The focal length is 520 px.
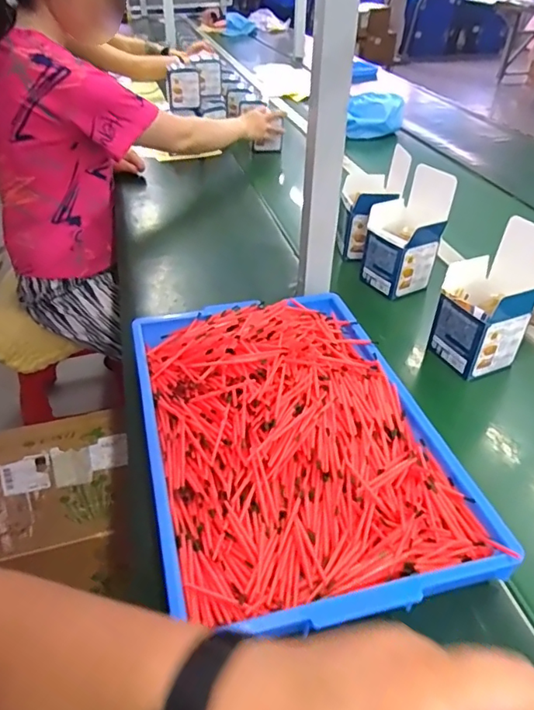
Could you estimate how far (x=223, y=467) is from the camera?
500 mm

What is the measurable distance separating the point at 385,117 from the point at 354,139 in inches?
4.00

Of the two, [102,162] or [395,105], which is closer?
[102,162]

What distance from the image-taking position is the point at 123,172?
47.97 inches

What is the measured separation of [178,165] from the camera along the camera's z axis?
1.391 metres

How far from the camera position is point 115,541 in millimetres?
931

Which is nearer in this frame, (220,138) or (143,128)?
(143,128)

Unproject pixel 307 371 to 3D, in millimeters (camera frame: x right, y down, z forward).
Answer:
(45, 19, 586)

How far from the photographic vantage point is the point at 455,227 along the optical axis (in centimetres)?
127.9

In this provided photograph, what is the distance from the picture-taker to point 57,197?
1.090 metres

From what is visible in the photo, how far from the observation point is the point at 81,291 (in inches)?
46.09

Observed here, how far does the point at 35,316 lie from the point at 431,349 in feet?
2.962

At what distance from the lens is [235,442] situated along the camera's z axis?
1.679 ft

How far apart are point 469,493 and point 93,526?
0.687 meters

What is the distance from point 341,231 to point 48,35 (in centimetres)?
68.9

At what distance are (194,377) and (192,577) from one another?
0.214 metres

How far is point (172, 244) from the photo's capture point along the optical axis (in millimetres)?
1057

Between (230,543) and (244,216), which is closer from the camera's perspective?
(230,543)

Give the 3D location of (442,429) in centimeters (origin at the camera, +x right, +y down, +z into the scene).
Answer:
(24.0, 10.1, 72.3)

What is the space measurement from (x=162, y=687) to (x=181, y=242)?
36.76 inches

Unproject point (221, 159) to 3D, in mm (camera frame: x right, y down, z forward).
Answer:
(-127, -546, 1441)

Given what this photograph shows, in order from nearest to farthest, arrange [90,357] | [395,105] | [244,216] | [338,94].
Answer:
1. [338,94]
2. [244,216]
3. [395,105]
4. [90,357]

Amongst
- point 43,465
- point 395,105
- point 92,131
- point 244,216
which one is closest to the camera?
point 43,465
